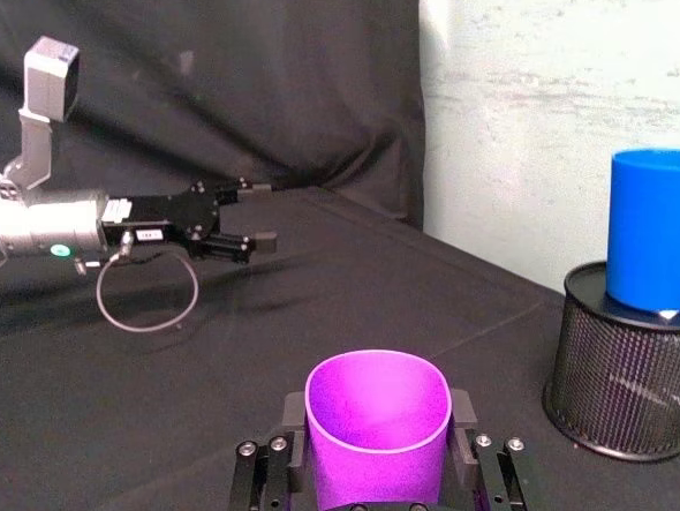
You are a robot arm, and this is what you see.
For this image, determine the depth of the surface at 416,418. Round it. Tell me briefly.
It's 7 inches away.
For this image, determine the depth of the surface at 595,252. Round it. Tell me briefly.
The depth is 28 inches.
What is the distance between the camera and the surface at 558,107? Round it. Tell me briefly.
That's 28 inches.
